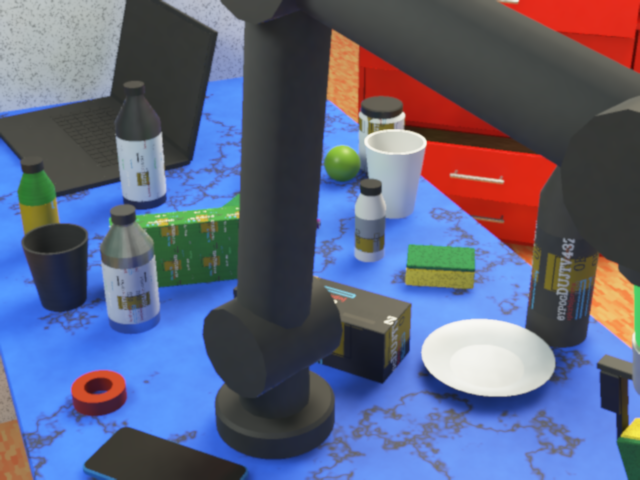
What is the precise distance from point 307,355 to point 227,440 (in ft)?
0.434

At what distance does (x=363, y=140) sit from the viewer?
1640 mm

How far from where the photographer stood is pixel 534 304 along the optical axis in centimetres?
122.5

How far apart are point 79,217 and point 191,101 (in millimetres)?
289

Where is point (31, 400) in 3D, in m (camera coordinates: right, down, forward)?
(-0.326, 0.181, 1.144)

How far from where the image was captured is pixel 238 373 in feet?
3.360

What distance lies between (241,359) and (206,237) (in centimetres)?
35.3

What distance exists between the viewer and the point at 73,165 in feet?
5.493

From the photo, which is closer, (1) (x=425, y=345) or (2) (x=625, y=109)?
(2) (x=625, y=109)

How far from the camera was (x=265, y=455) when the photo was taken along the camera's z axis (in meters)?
1.047

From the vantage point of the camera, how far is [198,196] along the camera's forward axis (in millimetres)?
1598

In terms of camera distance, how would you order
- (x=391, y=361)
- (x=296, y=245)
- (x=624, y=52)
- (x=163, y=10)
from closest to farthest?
(x=296, y=245)
(x=391, y=361)
(x=163, y=10)
(x=624, y=52)

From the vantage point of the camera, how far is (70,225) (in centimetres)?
131.9

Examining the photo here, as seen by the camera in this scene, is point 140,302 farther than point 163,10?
No

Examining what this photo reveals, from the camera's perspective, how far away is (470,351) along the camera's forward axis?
1216mm

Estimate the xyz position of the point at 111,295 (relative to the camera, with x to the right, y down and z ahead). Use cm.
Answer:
(-25.5, 6.8, 124.0)

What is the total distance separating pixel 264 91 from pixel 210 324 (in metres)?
0.276
